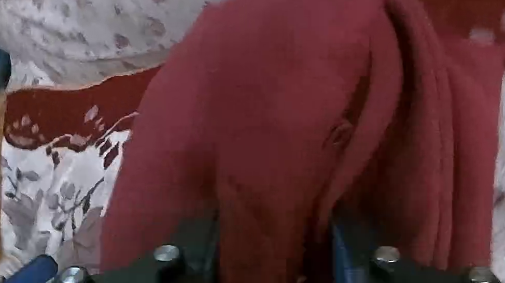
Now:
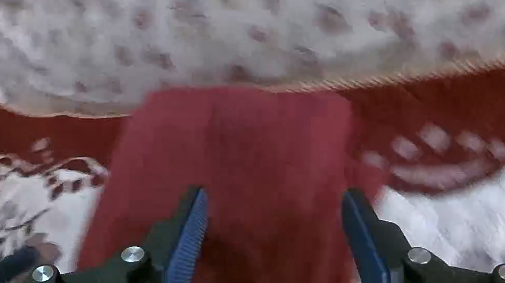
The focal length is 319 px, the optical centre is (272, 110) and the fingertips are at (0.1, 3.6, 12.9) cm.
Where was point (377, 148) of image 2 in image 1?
[486, 25]
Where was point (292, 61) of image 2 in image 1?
out of view
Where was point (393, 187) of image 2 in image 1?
out of view
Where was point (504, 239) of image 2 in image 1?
out of view
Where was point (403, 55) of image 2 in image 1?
out of view
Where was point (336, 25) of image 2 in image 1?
out of view
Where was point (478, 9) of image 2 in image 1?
out of view
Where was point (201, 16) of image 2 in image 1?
out of view
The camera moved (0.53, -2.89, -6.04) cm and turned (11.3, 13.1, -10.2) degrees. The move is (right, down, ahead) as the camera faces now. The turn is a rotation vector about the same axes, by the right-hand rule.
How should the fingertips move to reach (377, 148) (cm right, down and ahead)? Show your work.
In image 1: (486, 25)
Lens distortion: too large to triangulate
Depth by eye ≈ 25.3 cm
Right of the camera ≈ 8.7 cm
Down from the camera ≈ 3.2 cm
Offset = (right, down, depth) - fingertips = (8.7, 3.2, 25.3) - (0.1, 3.6, 12.9) = (8.6, -0.4, 12.4) cm
Between the fingers? no
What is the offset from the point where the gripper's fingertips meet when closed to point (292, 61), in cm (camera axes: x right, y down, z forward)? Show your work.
In image 1: out of view, so can't triangulate
Depth by eye ≈ 32.1 cm
Right of the camera = (x - centre x) × depth / focal length = (292 - 272) × 32.1 / 319 = 2.0 cm
Down from the camera = (y - centre y) × depth / focal length = (61 - 110) × 32.1 / 319 = -4.9 cm
Offset = (right, down, depth) - fingertips = (2.0, -4.9, 32.1) - (0.1, 3.6, 12.9) = (1.9, -8.5, 19.2) cm
Between the fingers? no
